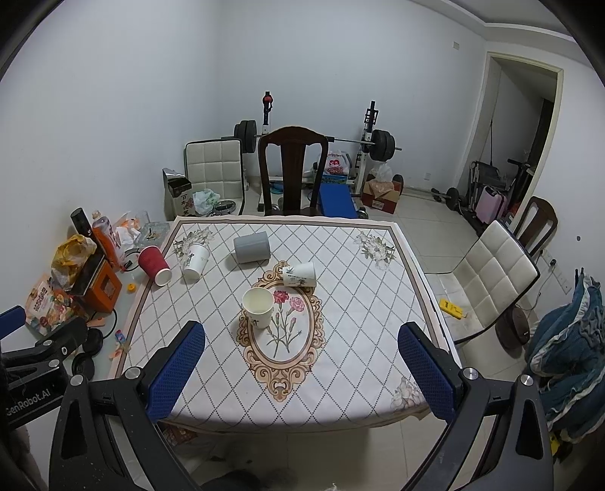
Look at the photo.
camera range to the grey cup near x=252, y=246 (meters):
0.642
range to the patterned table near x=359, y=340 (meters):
0.527
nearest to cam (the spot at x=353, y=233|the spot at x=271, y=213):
spot at x=353, y=233
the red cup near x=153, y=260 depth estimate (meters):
0.577
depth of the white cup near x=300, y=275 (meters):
0.597
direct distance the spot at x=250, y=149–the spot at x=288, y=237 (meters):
1.460
